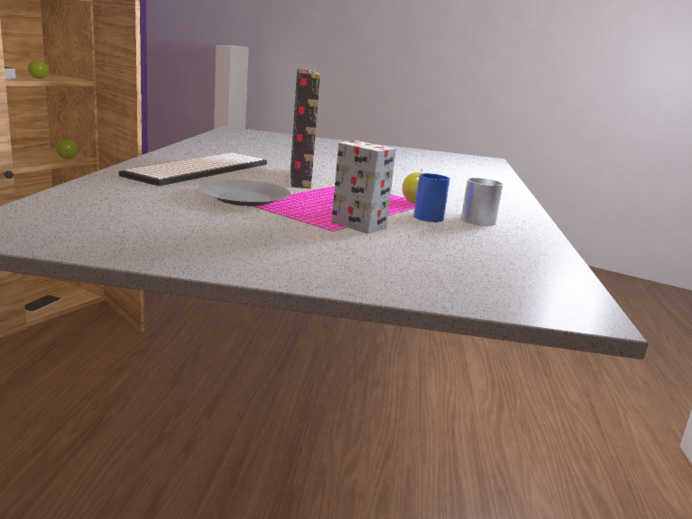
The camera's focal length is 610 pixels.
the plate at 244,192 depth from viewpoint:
1.4 metres.
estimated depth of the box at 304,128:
1.5 metres.
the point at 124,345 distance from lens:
2.2 metres.
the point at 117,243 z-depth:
1.0 metres.
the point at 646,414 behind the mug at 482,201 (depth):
0.8 metres.
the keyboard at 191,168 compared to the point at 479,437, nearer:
The keyboard at 191,168.
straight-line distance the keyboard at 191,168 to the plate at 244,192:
0.2 metres.
